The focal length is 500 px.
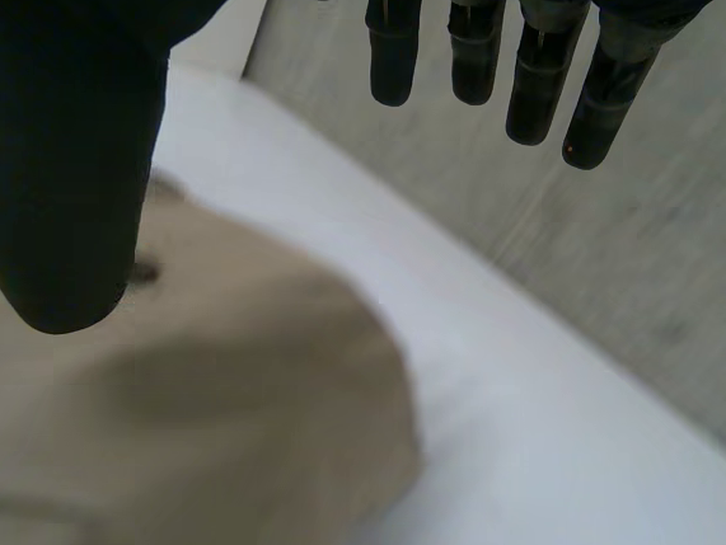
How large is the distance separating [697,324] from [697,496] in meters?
0.184

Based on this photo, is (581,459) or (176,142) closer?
(581,459)

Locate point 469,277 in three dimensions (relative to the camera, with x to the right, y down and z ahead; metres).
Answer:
(0.126, 0.006, 0.591)

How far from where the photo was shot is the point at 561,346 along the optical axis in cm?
53.8

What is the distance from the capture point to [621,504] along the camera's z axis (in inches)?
13.44

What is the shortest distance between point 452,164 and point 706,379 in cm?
38.8

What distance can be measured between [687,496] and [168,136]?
0.606 metres

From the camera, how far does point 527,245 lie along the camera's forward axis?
62.1cm

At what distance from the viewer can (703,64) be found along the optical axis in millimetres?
490

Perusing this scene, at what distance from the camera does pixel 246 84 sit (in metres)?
0.889

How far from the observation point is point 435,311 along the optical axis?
469mm

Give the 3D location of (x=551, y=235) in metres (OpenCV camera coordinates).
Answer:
(0.228, -0.044, 0.601)

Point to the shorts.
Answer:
(190, 410)

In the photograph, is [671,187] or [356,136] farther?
[356,136]

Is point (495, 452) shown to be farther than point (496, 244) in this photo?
No

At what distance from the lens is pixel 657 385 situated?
541 mm

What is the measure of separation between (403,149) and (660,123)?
0.326 meters

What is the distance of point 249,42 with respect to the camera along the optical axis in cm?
86.9
